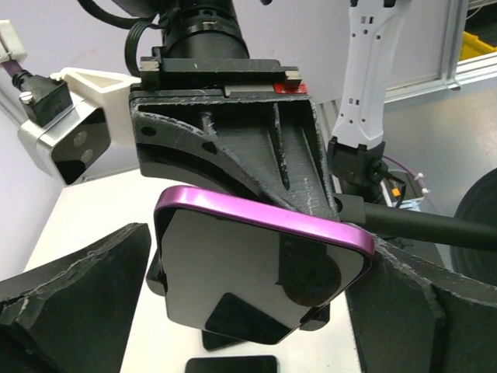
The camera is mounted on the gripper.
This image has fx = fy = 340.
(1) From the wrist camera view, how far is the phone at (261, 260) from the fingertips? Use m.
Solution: approx 0.033 m
